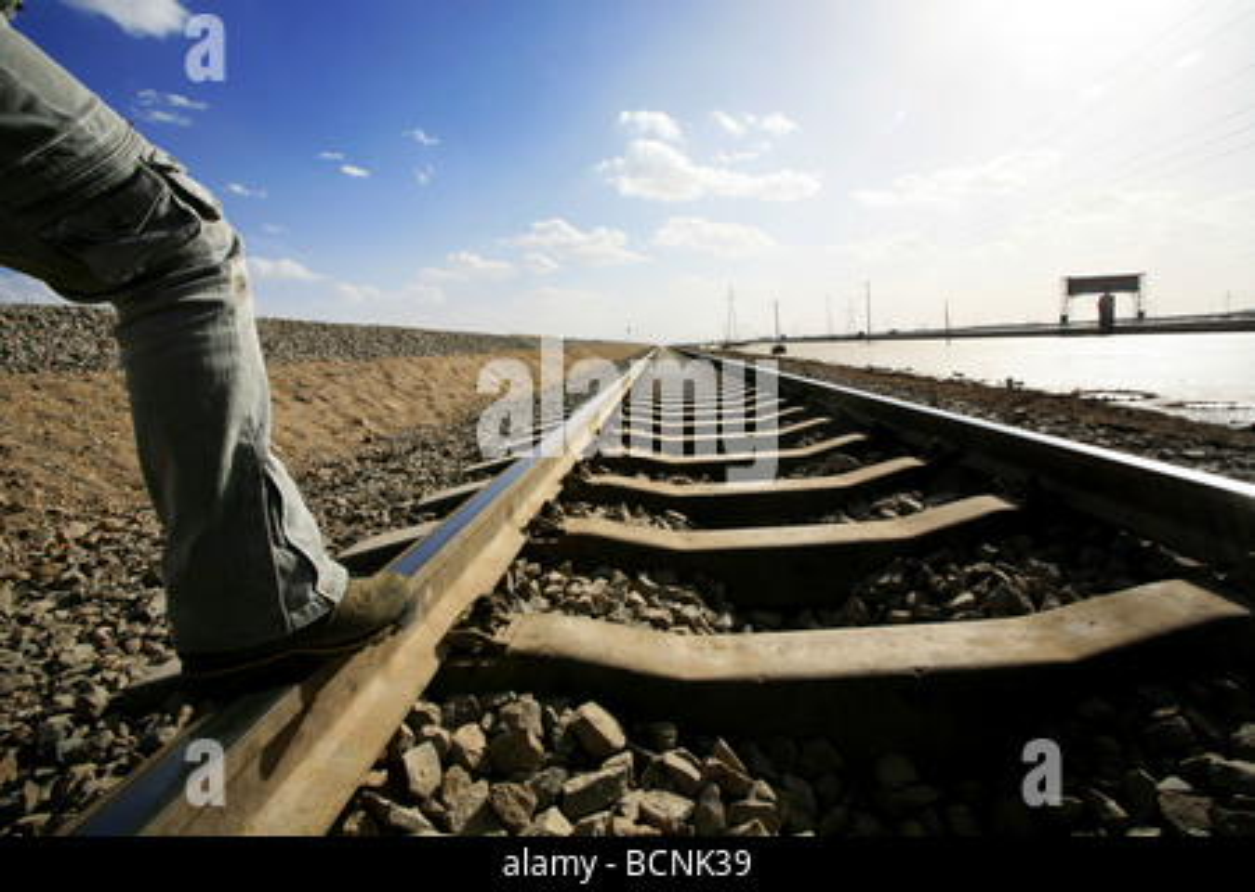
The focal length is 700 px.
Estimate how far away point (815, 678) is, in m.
0.741
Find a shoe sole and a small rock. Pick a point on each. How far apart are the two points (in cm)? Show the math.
Shoe sole: pixel (305, 650), depth ≈ 68.6 cm
Small rock: pixel (397, 815), depth ≈ 63.0 cm
Gap in the image plane ≈ 16.9 cm
Depth gap = 68.6 - 63.0 = 5.6 cm
Distance = √(gap in the image plane² + depth gap²) = √(16.9² + 5.6²) = 17.8 cm
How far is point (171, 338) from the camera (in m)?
0.604
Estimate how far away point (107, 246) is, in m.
0.578
